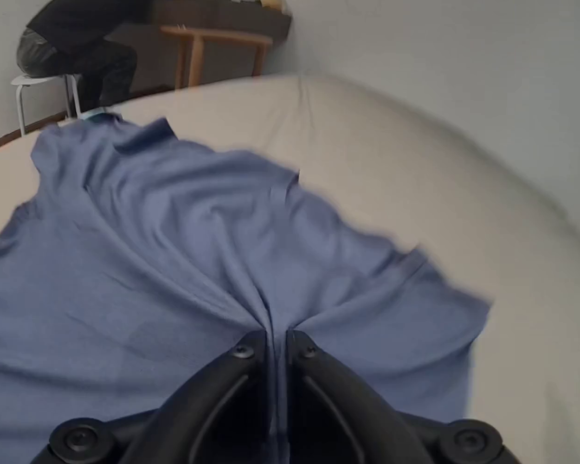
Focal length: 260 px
what is distance of point (263, 208) to the camera
Tell me briefly.
25.8 cm, roughly.
what is distance of point (58, 101) to the camera
Tell me briefly.
99.5 cm, roughly.
what is distance of point (465, 206) to the camera
Tell me briefly.
44.9 cm, roughly.
what is distance of point (433, 337) to the camera
Tell me briefly.
19.7 cm, roughly.
